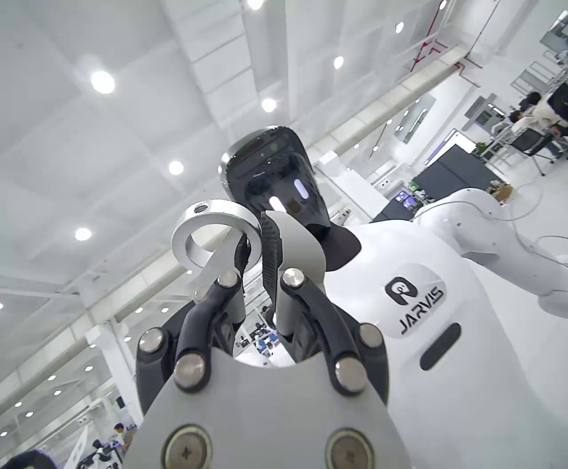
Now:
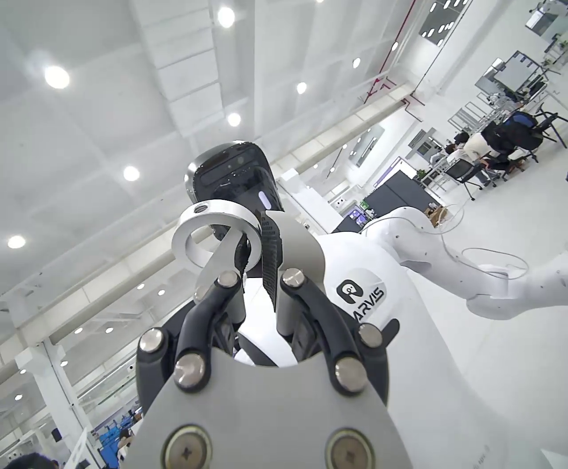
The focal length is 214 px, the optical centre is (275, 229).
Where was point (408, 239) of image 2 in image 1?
[472, 227]
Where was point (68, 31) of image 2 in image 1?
[108, 35]
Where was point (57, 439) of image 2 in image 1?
[120, 406]
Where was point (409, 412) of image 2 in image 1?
[467, 427]
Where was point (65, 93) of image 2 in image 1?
[111, 97]
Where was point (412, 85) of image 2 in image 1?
[466, 46]
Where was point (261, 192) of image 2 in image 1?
[296, 180]
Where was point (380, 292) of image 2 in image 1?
[439, 292]
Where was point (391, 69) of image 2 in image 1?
[440, 30]
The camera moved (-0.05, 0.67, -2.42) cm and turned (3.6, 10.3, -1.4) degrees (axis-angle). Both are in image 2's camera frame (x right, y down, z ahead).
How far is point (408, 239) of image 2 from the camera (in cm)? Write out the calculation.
In image 1: (472, 227)
Lens distortion: too large to triangulate
Depth ≈ 40.3 cm
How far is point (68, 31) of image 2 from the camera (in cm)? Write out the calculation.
In image 1: (108, 35)
Lens distortion: too large to triangulate
Depth ≈ 164.0 cm
